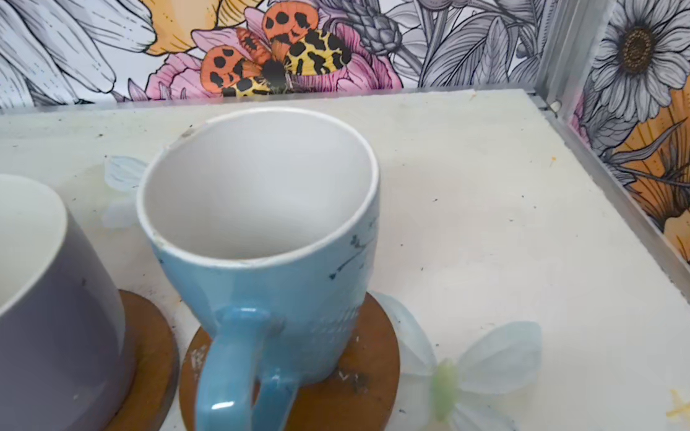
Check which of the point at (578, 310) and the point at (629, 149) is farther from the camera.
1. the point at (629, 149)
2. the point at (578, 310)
1.
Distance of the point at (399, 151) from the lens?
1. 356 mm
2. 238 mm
1.
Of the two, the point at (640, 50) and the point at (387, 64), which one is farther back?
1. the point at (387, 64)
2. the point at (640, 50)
1.
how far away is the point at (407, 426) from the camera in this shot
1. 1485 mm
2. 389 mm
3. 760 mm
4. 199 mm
4.
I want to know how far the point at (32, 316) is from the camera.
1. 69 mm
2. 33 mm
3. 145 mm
3.
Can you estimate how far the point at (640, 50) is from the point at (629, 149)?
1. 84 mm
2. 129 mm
1.
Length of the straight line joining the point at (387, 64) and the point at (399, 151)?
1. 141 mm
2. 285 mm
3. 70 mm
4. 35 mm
1.
